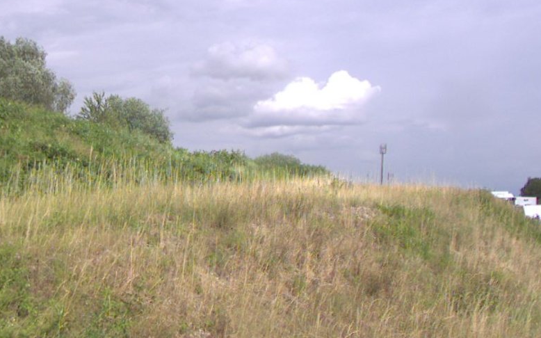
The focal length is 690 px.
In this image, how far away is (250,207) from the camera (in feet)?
40.5

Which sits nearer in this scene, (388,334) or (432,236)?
(388,334)

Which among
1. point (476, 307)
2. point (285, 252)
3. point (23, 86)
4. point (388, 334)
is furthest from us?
point (23, 86)

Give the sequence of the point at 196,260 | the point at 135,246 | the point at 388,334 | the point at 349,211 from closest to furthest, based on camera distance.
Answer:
the point at 135,246 → the point at 196,260 → the point at 388,334 → the point at 349,211

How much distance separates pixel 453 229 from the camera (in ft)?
59.5

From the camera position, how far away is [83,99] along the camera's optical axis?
64.5 m

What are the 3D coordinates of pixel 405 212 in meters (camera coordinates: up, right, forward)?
(-1.00, 3.03, 17.22)

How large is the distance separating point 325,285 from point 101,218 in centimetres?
343

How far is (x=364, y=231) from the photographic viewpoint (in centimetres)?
1424

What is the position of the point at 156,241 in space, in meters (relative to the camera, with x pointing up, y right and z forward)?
(-0.94, -1.54, 9.29)

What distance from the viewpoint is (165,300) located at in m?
7.97

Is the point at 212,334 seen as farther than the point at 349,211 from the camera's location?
No

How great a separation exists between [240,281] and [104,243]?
207 centimetres

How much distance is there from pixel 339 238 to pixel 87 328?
7290 millimetres

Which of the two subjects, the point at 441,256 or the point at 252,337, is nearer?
the point at 252,337

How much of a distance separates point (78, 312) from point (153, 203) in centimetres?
485

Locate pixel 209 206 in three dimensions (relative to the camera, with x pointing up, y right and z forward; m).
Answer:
(-0.63, -1.04, 12.06)

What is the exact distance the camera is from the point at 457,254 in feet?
52.8

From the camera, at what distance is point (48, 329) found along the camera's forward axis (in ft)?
20.2

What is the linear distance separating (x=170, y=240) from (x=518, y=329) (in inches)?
263

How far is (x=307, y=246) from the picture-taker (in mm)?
11873

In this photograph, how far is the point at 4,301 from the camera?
6185 mm

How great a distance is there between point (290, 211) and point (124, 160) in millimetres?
6798
